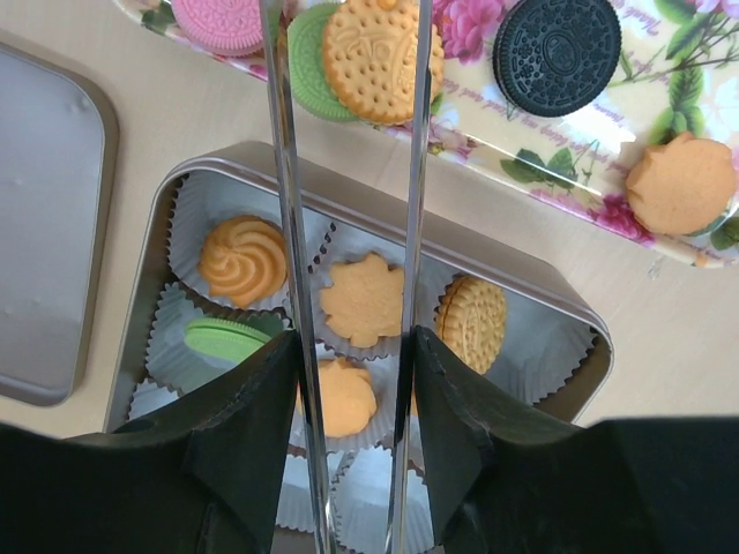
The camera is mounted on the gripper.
[request] Kindly provide the distance between pixel column 249, row 403 and pixel column 460, row 356. I need it in mm. No need to be exact. Don't use digits.
[reply] One hundred twenty-eight millimetres
[request] Kindly provide the distance between pixel column 676, row 405 and pixel column 417, row 489. I need it in mm. No need to be exact. Don't use digits.
[reply] One hundred fifty-one millimetres
[request] Kindly provide the distance between pixel column 483, row 70 and pixel column 281, row 335. I need it in mm. No need to be exact. Don't use digits.
[reply] One hundred thirty-five millimetres
[request] At what distance from the camera does pixel column 676, row 405 appear, in mm? No need to be exact. Don't use digits.
[reply] Two hundred forty-six millimetres
[request] Depth of pixel column 417, row 489 from the viewer, in mm? No need to be exact. Don't use digits.
[reply] Two hundred sixty-nine millimetres
[request] whats closer to the camera pixel column 281, row 335 or pixel column 460, row 356
[reply] Pixel column 281, row 335
